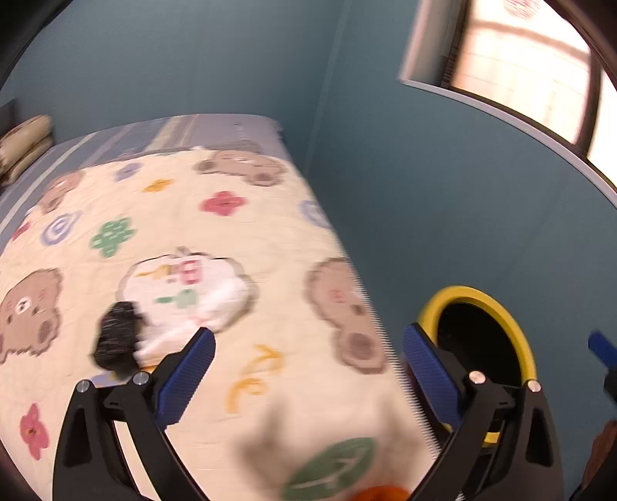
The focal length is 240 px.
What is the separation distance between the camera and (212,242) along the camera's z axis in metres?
0.35

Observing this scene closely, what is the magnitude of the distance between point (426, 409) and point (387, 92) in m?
1.01

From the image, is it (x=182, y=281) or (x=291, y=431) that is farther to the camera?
(x=182, y=281)

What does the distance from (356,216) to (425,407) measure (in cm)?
91.7

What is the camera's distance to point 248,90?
3.834ft

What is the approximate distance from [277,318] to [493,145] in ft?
1.98

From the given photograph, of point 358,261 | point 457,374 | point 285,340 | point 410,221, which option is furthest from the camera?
point 358,261

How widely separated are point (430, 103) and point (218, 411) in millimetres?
874

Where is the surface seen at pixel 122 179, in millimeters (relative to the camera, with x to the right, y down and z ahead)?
(-457, -202, 422)

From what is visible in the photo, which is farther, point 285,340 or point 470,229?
point 470,229

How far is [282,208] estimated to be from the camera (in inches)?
17.15

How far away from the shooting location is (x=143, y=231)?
0.33 metres

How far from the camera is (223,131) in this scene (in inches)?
35.42

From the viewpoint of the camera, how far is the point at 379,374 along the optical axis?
9.51 inches

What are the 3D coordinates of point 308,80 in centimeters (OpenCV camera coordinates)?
(0.1, -116.6, 120.4)

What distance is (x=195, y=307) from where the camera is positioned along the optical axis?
0.875 feet

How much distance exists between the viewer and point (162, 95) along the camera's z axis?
3.287 ft

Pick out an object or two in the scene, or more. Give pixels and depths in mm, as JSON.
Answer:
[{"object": "cream patterned blanket", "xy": [239, 239], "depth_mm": 359}, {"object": "crumpled white tissue", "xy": [216, 304], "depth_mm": 249}]
